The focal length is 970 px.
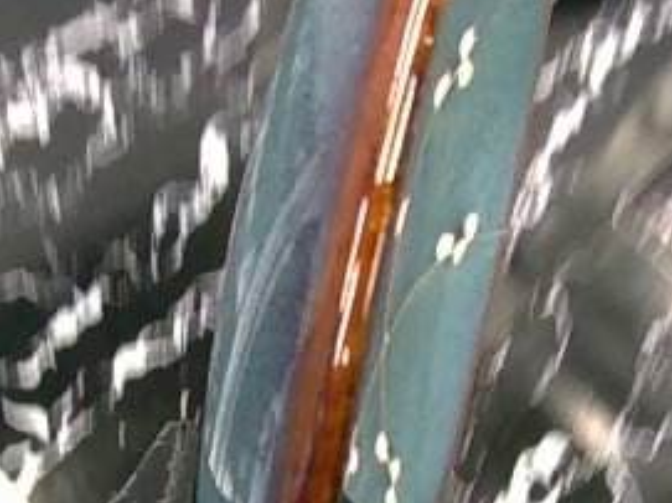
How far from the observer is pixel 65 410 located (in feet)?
1.350

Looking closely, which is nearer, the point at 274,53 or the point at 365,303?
the point at 365,303

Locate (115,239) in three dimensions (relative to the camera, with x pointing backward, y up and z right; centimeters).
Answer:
(-45.3, 0.6, -10.4)

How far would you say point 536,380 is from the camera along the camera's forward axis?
1.515 ft

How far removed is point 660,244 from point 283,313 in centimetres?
44.8

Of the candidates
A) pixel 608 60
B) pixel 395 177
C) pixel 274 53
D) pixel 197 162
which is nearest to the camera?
pixel 395 177

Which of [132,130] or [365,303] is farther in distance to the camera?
[132,130]

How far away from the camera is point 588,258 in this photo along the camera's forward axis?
498 mm

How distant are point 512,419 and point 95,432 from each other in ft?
0.618

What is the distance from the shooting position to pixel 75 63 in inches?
19.48

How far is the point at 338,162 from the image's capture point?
3.66 inches

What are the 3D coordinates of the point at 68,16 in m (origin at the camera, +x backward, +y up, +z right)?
(-0.508, 0.123, -0.141)

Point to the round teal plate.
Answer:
(435,216)

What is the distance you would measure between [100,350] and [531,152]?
9.69 inches

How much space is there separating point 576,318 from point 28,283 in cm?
26.1

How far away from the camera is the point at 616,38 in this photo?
570 millimetres

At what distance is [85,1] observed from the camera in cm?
51.4

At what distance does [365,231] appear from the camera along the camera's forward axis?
0.091 metres
